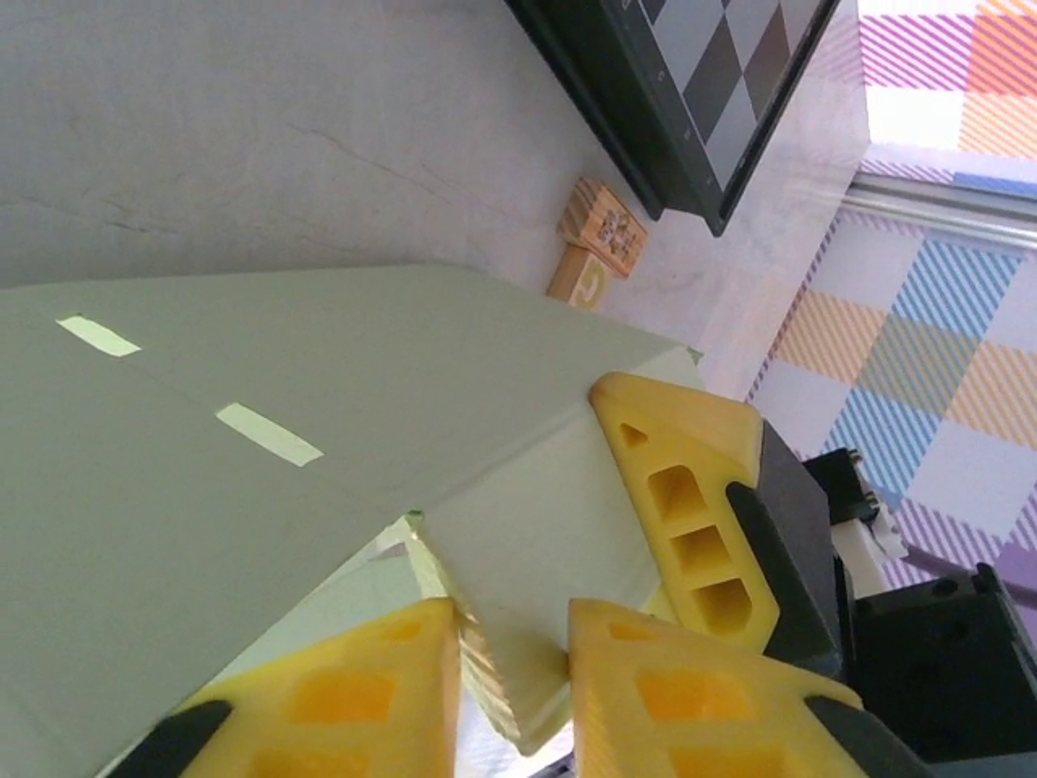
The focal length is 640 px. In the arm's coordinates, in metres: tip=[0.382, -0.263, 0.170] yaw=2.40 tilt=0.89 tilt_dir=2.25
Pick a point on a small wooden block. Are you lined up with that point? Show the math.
Small wooden block: at (595, 222)
Spot straight below the gripper: (499, 621)
Error right in the image ≈ 0.213 m
Error up in the image ≈ -0.018 m, after correcting for the viewing angle (in raw pixels, the point is above the landing spot)
Image right, in the arm's axes = (cos(yaw), sin(yaw)) = (cos(2.40), sin(2.40)) = (-0.737, 0.675)
Image up, in the arm's axes = (-sin(yaw), cos(yaw)) = (-0.675, -0.737)
Move = error right · image right + error up · image up = 0.213 · (-0.737, 0.675) + (-0.018) · (-0.675, -0.737) = (-0.145, 0.157) m
Goal = tip + move = (0.382, -0.263) + (-0.145, 0.157) = (0.237, -0.106) m
Distance to move = √((-0.145)² + 0.157²) = 0.214 m
Lined up (within 0.02 m)? 0.214 ≥ 0.02, so no
